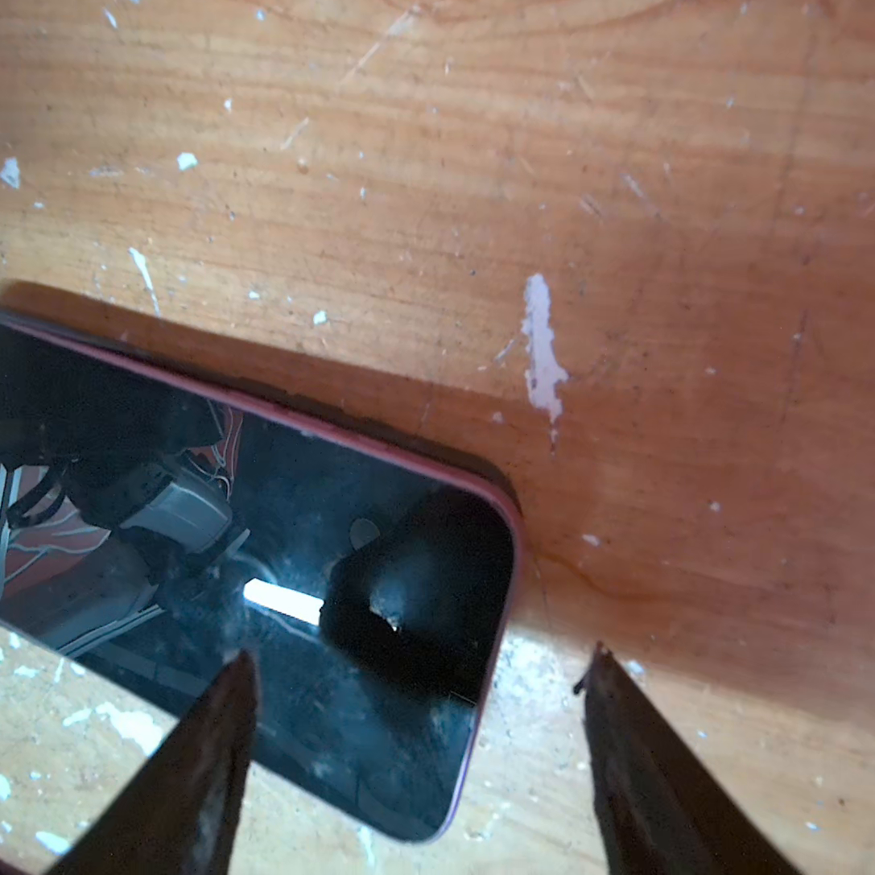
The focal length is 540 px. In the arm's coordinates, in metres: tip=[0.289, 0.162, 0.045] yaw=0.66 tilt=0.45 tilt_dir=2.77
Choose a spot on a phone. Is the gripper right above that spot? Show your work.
Phone: pixel (161, 521)
Going straight down, the gripper lands at: (440, 618)
Offset right in the picture ≈ -0.068 m
Offset up in the picture ≈ 0.015 m
Picture right, in the arm's axes = (cos(yaw), sin(yaw)) = (cos(0.66), sin(0.66)) = (0.790, 0.613)
Picture up, in the arm's axes = (-sin(yaw), cos(yaw)) = (-0.613, 0.790)
Move = offset right × picture right + offset up × picture up = -0.068 × (0.790, 0.613) + 0.015 × (-0.613, 0.790) = (-0.063, -0.030) m
New position = tip + move = (0.289, 0.162) + (-0.063, -0.030) = (0.226, 0.132) m
Distance to move = √((-0.063)² + (-0.030)²) = 0.070 m
Lined up (within 0.02 m)? 0.070 ≥ 0.02, so no
